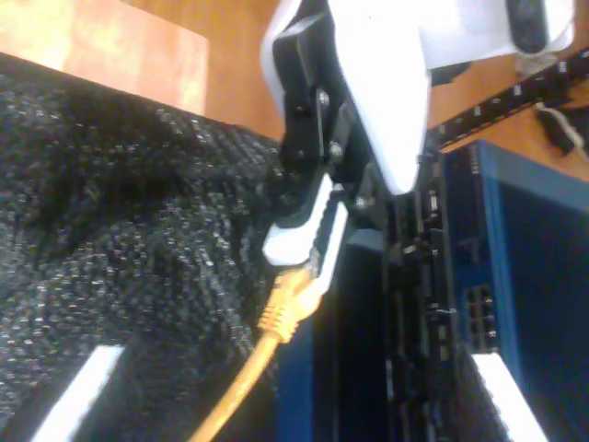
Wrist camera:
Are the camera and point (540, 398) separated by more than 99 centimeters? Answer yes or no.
no

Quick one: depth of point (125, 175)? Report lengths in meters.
0.545

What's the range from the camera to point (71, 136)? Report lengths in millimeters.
521

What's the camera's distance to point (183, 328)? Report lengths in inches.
21.5

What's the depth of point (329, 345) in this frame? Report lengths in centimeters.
66.5

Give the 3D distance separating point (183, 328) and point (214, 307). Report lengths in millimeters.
40

